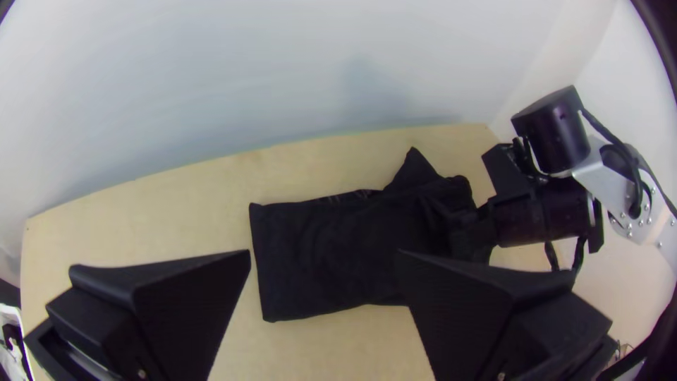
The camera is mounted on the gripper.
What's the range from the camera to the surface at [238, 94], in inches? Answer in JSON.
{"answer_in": 13.3}
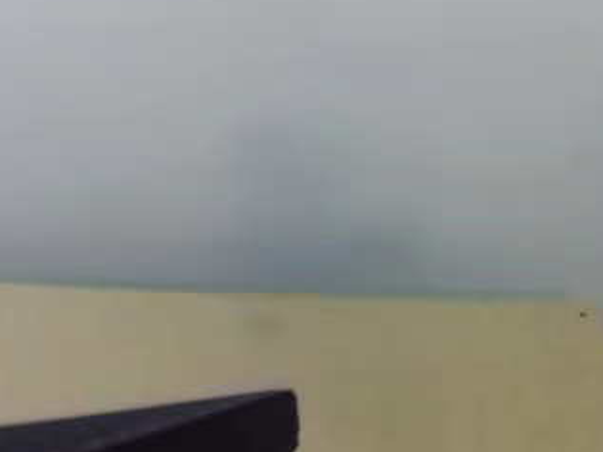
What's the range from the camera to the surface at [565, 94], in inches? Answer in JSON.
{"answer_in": 21.7}
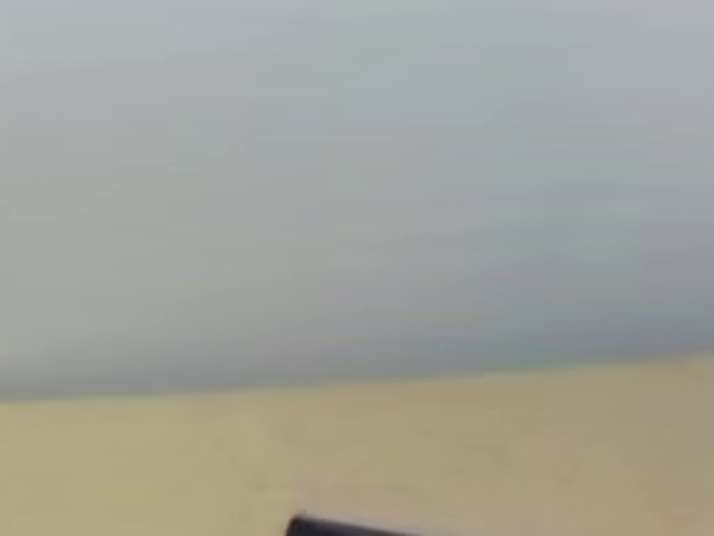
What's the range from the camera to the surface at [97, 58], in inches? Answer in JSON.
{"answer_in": 20.9}
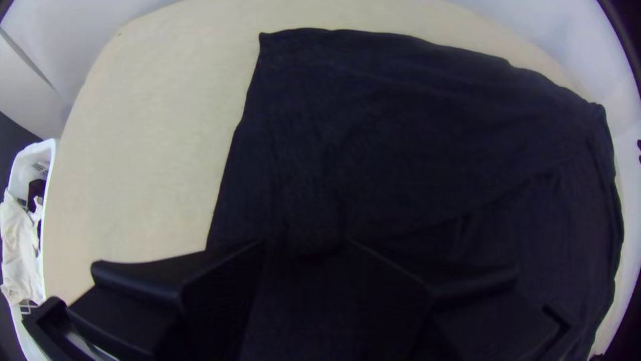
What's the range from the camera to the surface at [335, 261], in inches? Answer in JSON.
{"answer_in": 4.7}
